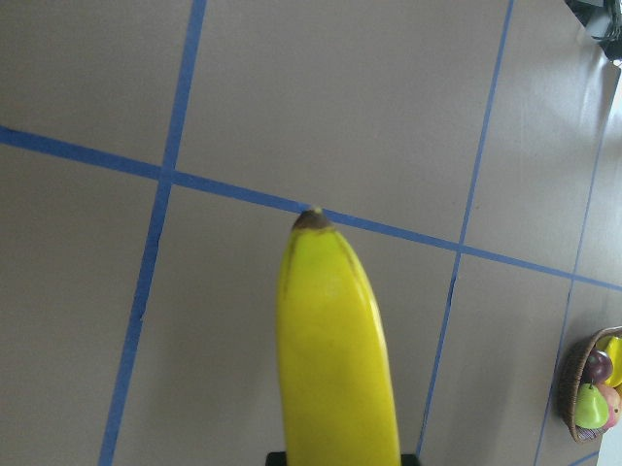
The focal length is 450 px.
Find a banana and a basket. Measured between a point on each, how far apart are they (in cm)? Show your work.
Banana: at (340, 422), depth ≈ 13.0 cm
Basket: at (579, 351), depth ≈ 86.8 cm
Gap in the image plane ≈ 53.8 cm
Depth gap = 86.8 - 13.0 = 73.8 cm
Total distance = sqrt(gap in the image plane^2 + depth gap^2) = sqrt(53.8^2 + 73.8^2) = 91.3 cm
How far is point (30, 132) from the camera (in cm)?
26.6
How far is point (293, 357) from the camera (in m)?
0.138
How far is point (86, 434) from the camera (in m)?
0.310
